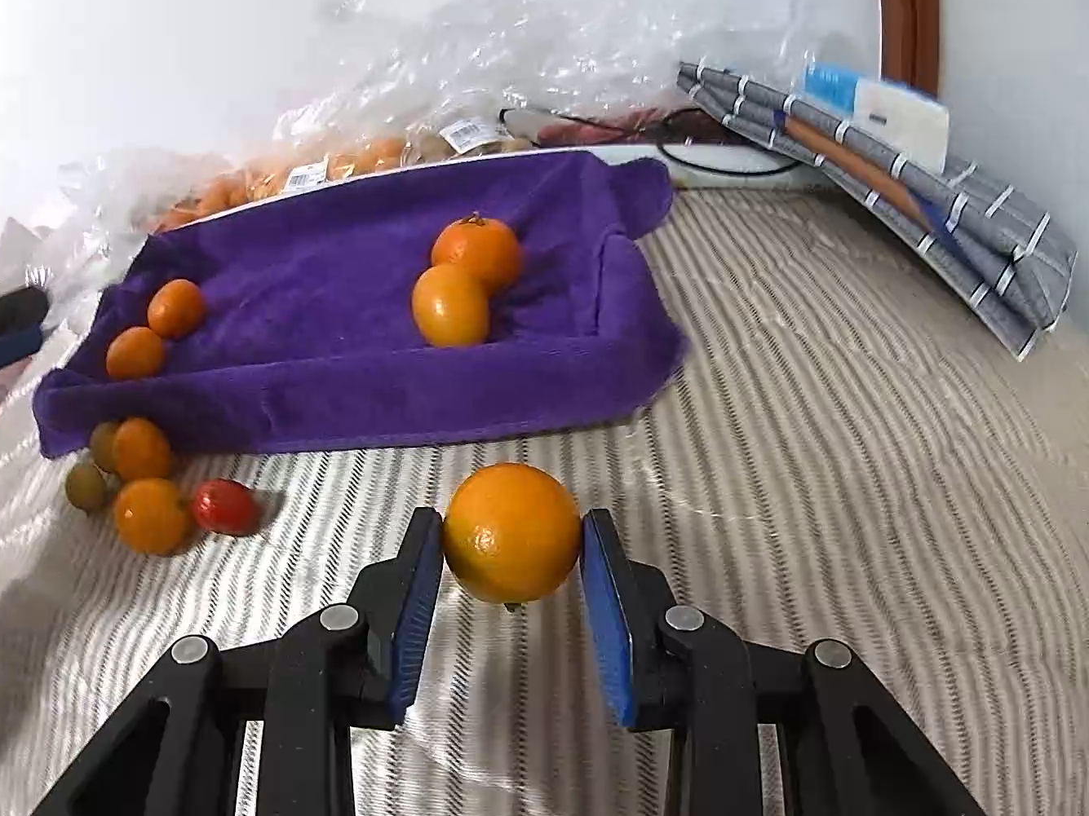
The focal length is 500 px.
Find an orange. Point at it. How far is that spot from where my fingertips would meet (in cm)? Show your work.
Where the fingertips would meet: pixel (516, 532), depth ≈ 12.9 cm
Orange: pixel (512, 537), depth ≈ 10.5 cm
Forward = object depth - fingertip depth = 10.5 - 12.9 = -2.4 cm
Right of the fingertips ≈ -0.1 cm
Down from the fingertips ≈ -0.6 cm
Distance = √(forward² + right² + down²) = √((-2.4)² + (-0.1)² + (-0.6)²) = 2.5 cm
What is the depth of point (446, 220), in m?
0.312
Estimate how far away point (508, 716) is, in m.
0.113
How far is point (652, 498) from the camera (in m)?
0.157
